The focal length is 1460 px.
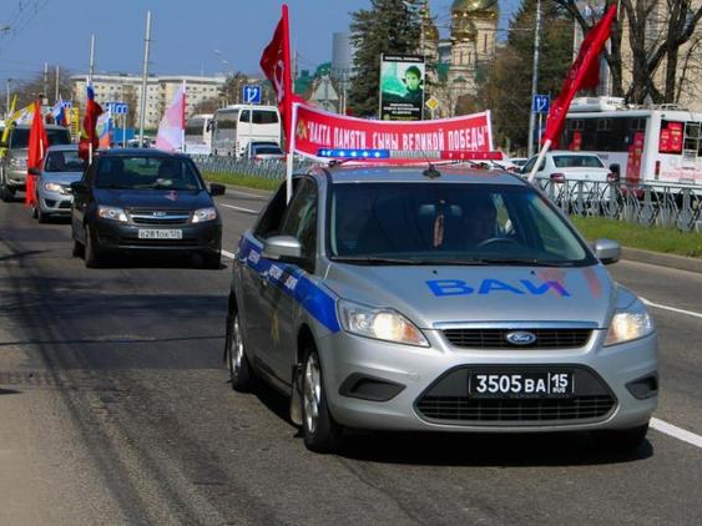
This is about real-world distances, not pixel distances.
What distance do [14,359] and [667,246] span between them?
1570cm

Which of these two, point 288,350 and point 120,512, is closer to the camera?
point 120,512

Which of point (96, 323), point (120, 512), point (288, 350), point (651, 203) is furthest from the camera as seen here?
point (651, 203)

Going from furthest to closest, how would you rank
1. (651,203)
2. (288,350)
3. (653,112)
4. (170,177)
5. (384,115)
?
(384,115) → (653,112) → (651,203) → (170,177) → (288,350)

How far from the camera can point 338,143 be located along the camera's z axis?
40.3ft

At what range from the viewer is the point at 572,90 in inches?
515

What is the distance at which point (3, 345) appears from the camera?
11933 millimetres

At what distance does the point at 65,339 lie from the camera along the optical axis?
12369 mm

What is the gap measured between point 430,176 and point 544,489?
2352 mm

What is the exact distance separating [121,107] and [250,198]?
1945cm

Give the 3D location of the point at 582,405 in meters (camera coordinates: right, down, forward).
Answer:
(1.15, 0.71, 7.24)

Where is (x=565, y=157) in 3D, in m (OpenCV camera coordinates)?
(5.96, -2.93, 40.38)

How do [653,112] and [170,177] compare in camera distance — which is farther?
[653,112]

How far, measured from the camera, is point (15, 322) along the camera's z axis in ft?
44.4

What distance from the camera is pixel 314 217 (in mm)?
8501

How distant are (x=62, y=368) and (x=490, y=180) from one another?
385cm

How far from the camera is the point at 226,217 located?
32.6 m

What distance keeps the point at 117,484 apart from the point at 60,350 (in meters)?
4.73

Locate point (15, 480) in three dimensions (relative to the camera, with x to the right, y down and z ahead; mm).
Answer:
(-1658, 1076, 7202)

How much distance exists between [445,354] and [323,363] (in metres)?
0.72

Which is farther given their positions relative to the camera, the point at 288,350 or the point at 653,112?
the point at 653,112

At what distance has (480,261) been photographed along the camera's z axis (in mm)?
7947

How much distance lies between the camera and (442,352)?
23.1 feet
